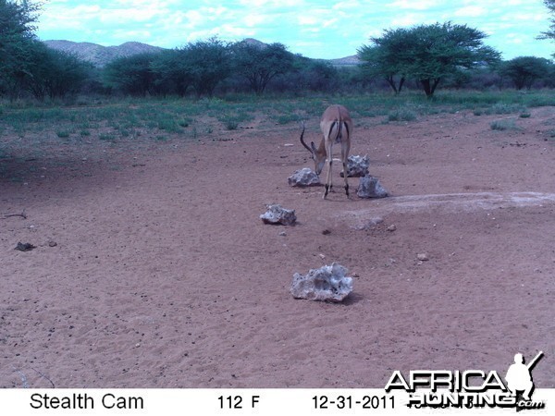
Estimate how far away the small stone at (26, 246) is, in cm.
850.0
